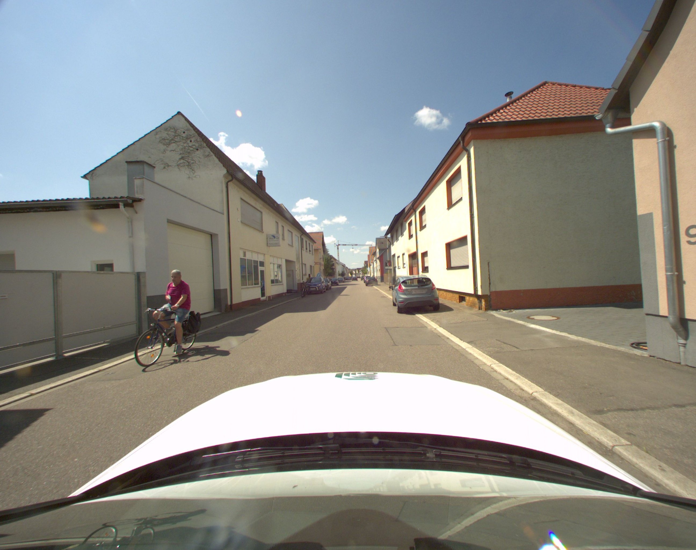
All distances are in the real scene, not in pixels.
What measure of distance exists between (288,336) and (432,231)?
35.8 ft

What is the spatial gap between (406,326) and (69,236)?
1066cm

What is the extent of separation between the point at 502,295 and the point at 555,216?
3.32 metres

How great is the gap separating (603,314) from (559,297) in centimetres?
187

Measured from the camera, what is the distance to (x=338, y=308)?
12.5m

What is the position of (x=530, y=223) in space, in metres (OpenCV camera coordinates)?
(6.28, -1.72, 9.17)

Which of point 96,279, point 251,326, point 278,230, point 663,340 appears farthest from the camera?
point 278,230

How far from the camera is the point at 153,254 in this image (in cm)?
828

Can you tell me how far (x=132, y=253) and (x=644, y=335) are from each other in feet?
39.6

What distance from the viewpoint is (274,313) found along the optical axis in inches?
473

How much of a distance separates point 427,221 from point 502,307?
8135 millimetres

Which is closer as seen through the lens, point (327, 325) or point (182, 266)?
point (327, 325)

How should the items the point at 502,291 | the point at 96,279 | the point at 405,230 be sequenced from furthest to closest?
the point at 405,230 > the point at 502,291 > the point at 96,279

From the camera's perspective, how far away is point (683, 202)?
355 centimetres

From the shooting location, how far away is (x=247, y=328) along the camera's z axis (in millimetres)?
8484

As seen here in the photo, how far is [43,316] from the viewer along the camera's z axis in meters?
5.49

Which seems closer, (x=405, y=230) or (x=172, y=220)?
(x=172, y=220)

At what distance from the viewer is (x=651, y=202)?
12.9ft

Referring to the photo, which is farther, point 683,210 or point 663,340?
point 663,340

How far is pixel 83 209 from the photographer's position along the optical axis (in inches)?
324

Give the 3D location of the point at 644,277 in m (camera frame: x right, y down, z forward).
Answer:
(4.56, 0.07, 4.08)

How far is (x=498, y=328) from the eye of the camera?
662 centimetres

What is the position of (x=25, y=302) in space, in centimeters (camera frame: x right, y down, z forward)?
(-653, 57, 519)
